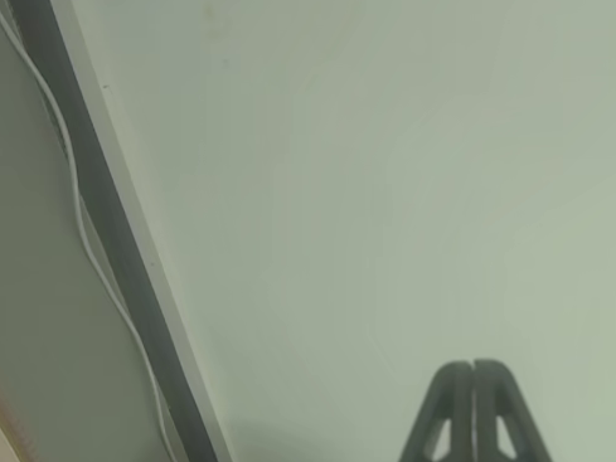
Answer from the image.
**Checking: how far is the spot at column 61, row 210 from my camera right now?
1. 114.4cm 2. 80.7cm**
2

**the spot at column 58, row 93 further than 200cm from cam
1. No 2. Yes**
1

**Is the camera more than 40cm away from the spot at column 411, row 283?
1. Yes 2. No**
1

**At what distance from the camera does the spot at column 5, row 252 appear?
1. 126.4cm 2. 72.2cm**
2

